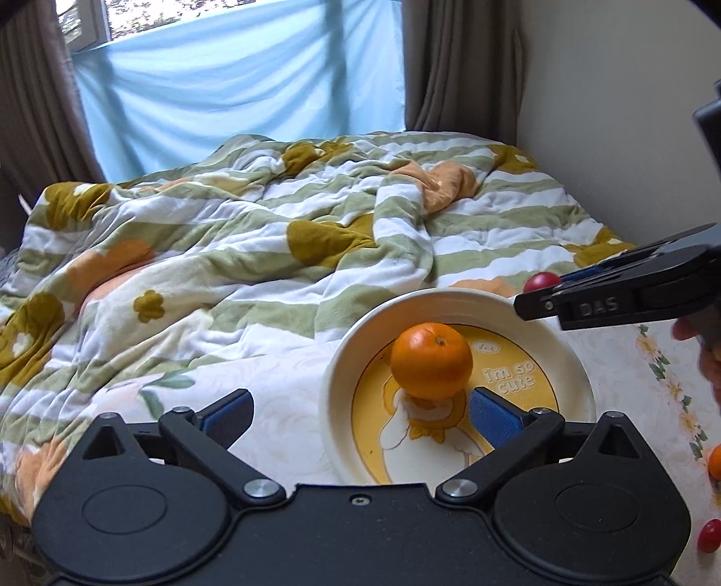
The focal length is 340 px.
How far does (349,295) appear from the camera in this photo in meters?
0.477

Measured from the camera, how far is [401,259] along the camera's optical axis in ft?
1.689

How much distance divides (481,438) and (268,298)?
454mm

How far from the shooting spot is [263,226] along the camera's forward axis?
0.631m

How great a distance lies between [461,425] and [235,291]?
484mm

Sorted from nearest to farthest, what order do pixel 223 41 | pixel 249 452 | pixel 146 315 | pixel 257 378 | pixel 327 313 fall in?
pixel 249 452, pixel 257 378, pixel 327 313, pixel 146 315, pixel 223 41

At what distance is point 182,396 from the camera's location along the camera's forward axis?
0.252 m

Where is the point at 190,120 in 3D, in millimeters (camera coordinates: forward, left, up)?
(1029, 664, 761)

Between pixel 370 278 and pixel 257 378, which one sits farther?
pixel 370 278

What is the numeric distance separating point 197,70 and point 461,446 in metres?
1.387

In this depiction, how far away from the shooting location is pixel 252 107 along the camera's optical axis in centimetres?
106.9

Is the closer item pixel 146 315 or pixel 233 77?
pixel 146 315

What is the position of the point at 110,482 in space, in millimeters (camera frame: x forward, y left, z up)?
(51, 54, -36)

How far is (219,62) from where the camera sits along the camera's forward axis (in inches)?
35.33

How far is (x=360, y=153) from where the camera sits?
892 mm

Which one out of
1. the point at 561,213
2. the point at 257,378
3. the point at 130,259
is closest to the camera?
the point at 257,378

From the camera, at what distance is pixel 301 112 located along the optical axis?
3.726 feet

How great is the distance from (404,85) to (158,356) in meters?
1.220

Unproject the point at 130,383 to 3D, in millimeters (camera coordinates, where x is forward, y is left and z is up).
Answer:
(273, 229, -69)

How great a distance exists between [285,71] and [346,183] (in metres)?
0.661

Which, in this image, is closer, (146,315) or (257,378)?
(257,378)

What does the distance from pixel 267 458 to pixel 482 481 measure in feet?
0.633

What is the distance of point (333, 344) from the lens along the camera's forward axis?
30.6cm
